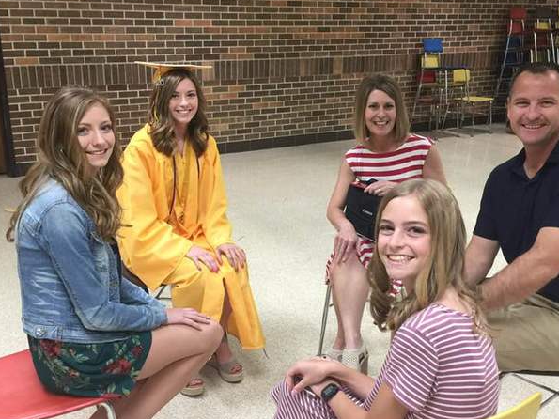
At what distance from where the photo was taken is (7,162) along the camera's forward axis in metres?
5.63

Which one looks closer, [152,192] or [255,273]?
[152,192]

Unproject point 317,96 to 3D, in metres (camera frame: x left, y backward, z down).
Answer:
(-0.45, -7.18, -1.36)

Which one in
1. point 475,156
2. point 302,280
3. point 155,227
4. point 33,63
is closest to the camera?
point 155,227

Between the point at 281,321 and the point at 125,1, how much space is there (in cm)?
394

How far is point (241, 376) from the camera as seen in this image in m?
2.53

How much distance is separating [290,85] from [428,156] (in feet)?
14.9

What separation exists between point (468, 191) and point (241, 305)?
3.56 meters

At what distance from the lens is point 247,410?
2.33 meters

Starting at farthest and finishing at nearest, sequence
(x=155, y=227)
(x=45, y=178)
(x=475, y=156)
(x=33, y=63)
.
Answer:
(x=475, y=156), (x=33, y=63), (x=155, y=227), (x=45, y=178)

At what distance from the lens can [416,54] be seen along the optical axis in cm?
782

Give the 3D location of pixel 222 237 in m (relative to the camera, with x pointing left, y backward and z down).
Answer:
(0.25, -2.64, 0.12)

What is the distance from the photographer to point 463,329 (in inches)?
46.7

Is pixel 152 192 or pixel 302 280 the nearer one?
pixel 152 192

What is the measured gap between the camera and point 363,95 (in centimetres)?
256

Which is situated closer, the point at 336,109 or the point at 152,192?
the point at 152,192

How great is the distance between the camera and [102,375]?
5.41 ft

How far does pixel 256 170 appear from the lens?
19.7ft

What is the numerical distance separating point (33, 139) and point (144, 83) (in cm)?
120

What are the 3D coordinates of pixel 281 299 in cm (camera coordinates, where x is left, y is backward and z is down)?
(-1, -329, 50)

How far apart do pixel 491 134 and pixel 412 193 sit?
7.38 m

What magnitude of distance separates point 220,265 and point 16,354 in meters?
0.87

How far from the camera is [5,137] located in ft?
18.3
